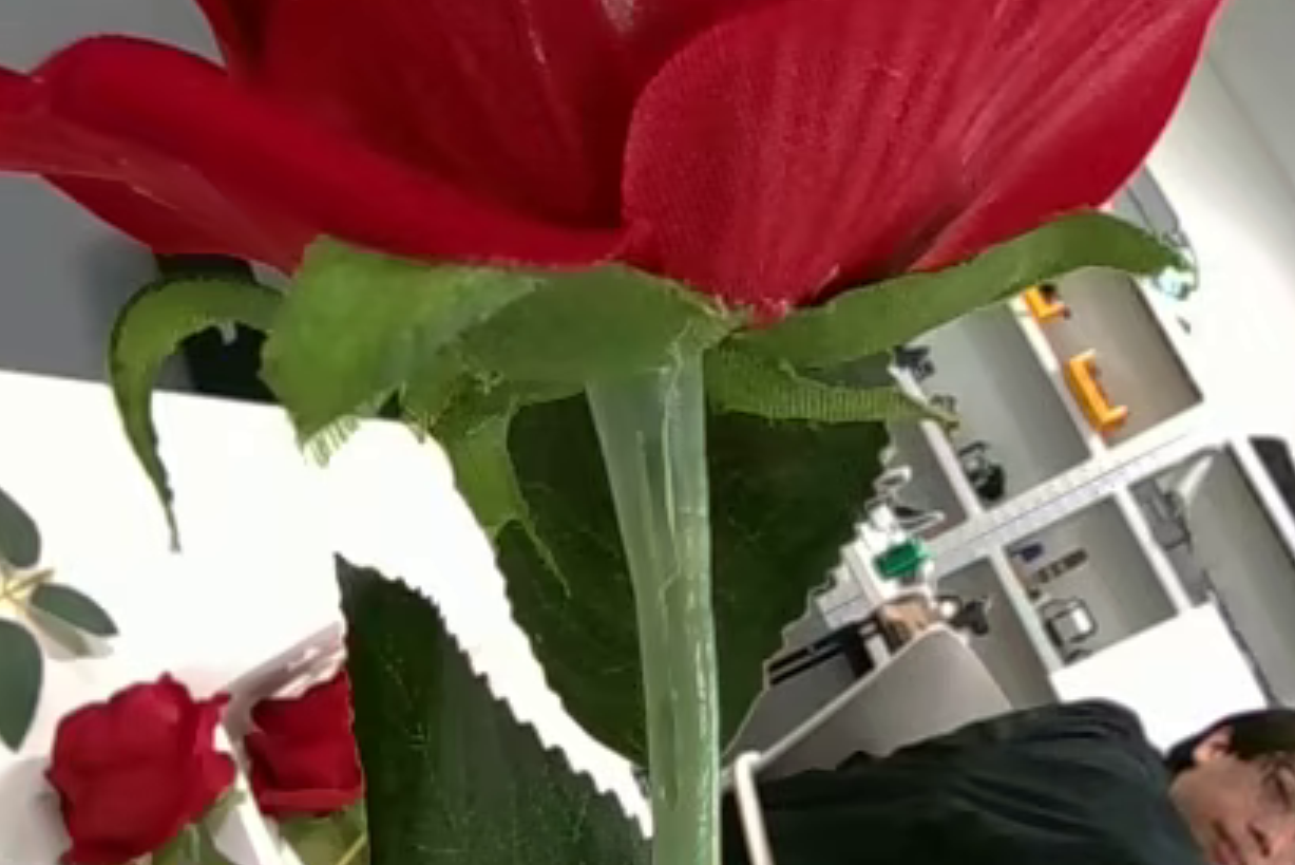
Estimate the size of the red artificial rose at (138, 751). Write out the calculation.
Physical span ≈ 6.4 cm
Edges: (127, 691), (156, 846)
Span in the image = sqrt((156 - 127)^2 + (846 - 691)^2) = 158 px
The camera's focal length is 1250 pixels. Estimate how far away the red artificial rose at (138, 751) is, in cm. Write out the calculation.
Distance = focal length * physical span / span in the image = 1250 * 6.4 / 158 = 50.6 cm
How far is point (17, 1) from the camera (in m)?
2.285
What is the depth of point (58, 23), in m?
2.369
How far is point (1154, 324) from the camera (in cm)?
555.3
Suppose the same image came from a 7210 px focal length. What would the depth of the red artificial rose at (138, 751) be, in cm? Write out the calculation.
Distance = focal length * physical span / span in the image = 7210 * 6.4 / 158 = 292.1 cm
